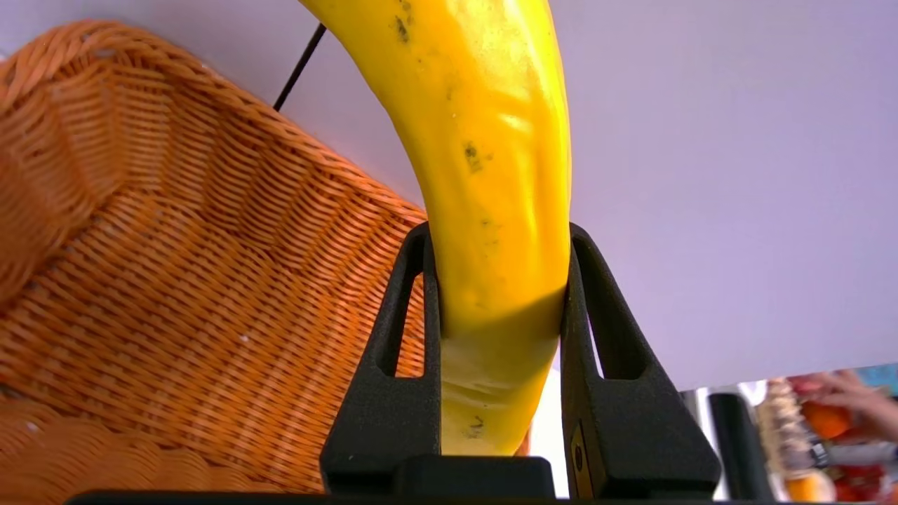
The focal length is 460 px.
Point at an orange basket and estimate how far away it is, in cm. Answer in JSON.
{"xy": [200, 236], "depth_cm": 26.9}
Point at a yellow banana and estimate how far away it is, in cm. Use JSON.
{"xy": [457, 58], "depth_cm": 7.3}
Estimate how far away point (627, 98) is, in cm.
19.5
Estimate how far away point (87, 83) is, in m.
0.199
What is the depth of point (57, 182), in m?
0.210
